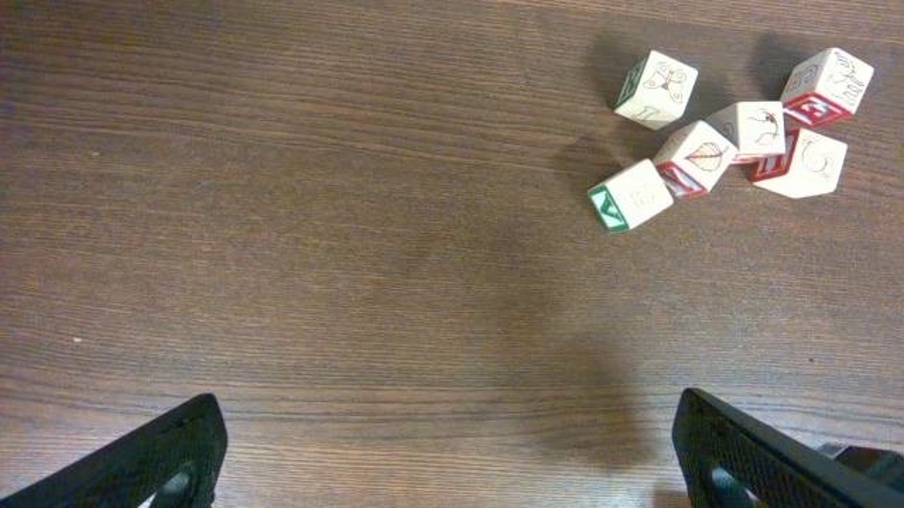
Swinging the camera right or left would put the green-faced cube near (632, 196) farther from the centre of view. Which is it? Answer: left
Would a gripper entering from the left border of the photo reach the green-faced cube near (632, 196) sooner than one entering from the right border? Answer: no
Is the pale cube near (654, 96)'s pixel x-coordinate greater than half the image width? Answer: yes
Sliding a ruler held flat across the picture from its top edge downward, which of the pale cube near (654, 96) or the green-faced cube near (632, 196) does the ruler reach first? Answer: the pale cube
